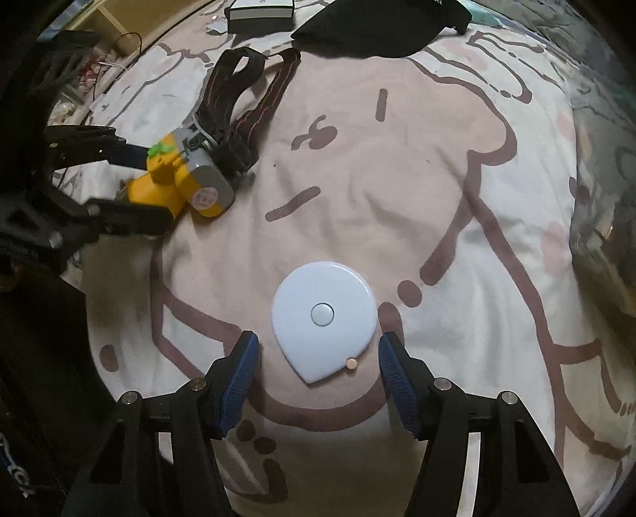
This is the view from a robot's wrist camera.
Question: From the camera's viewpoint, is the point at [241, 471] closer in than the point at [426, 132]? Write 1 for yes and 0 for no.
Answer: 1

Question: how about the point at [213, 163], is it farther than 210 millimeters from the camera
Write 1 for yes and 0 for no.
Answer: 0

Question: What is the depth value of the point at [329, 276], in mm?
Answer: 120 millimeters

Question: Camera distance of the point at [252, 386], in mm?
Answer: 119 millimeters

